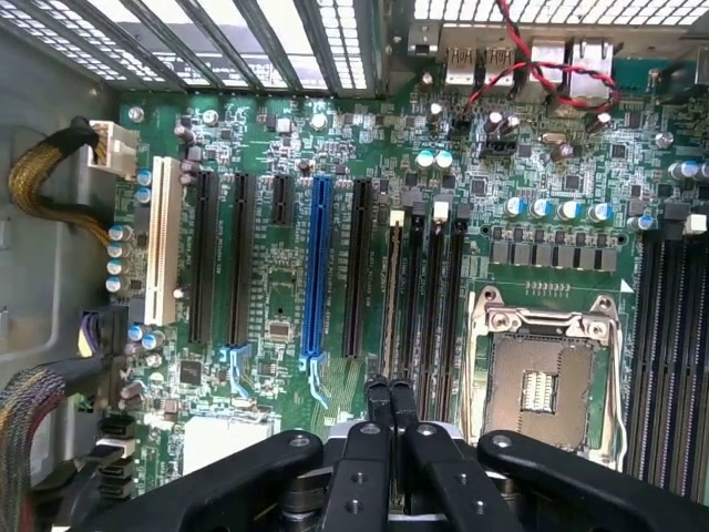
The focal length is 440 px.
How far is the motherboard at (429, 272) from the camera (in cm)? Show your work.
Physical size ≈ 27.3 cm
Edges: (109, 289), (643, 262)
Size in pixels = √((643 - 109)² + (289 - 262)²) = 535 px
Distance from the camera = focal length × physical size / size in pixels = 440 × 27.3 / 535 = 22.5 cm
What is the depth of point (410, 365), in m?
0.22
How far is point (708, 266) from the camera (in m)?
0.21
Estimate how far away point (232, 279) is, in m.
0.22
